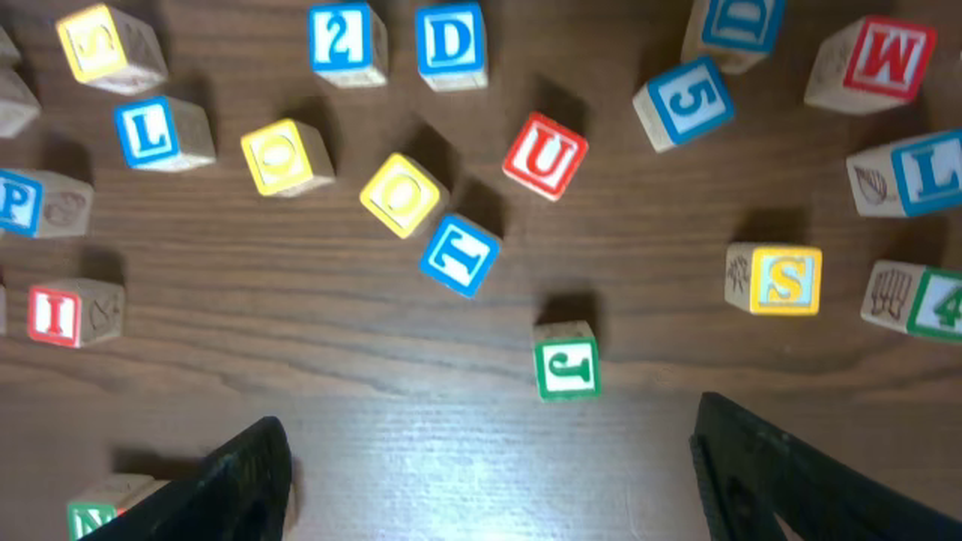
If the picture loses rows of pixels from its bottom, does the green-faced cube near (565,344) outlast the red-faced cube near (549,149)?
no
Suppose the picture is reflected across a vertical line. Would the yellow cube near (286,152) then sit to the right or left of the red-faced cube near (549,149)?
right
With y measured upward from the image's bottom edge, is the y of the green-faced cube near (565,344) greater than the y of the red-faced cube near (549,149)?
no
If a sheet were pulled sideways across the picture so it covered the yellow cube near (286,152) before the red-faced cube near (549,149), which side would it come from, right or left?
left
